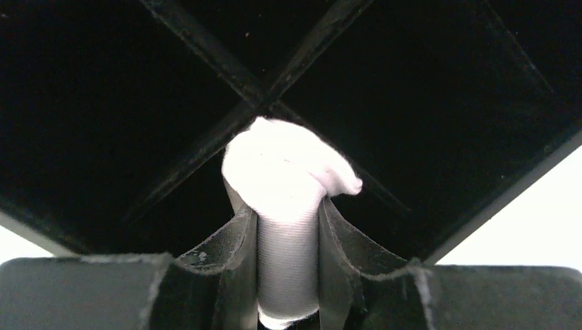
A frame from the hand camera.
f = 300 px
[INFO] nearer to lens (the spot at pixel <439, 105> / the spot at pixel <333, 300>): spot at pixel <333, 300>
[INFO] more distant of the spot at pixel <388, 27> / the spot at pixel <422, 228>: spot at pixel <388, 27>
[INFO] 3D distance between the spot at pixel <333, 300> and the spot at pixel <485, 250> (inches): 7.9
[INFO] depth at the spot at pixel <485, 250> (inches): 8.7
[INFO] distance from the spot at pixel <422, 228> to the spot at pixel <439, 105> (inches): 3.0
[INFO] the spot at pixel <141, 203> depth (from camera) (inches): 4.7
[INFO] depth reading for the spot at pixel <186, 172> (inches): 4.5
